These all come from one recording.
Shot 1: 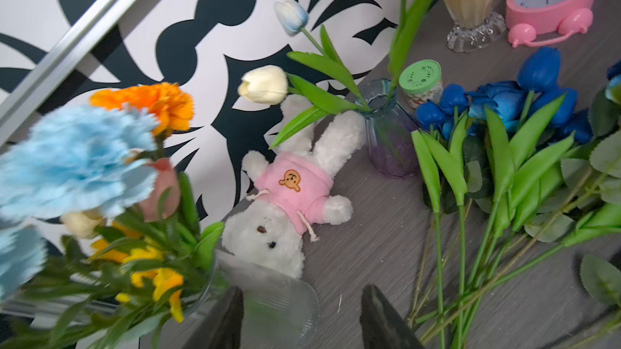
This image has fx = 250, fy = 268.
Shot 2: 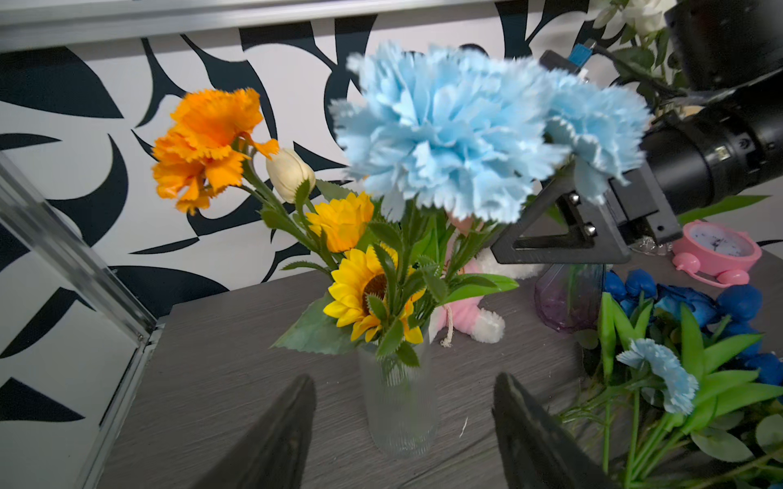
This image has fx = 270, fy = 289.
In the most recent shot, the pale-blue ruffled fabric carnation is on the right.
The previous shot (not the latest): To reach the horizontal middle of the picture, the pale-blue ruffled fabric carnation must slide right.
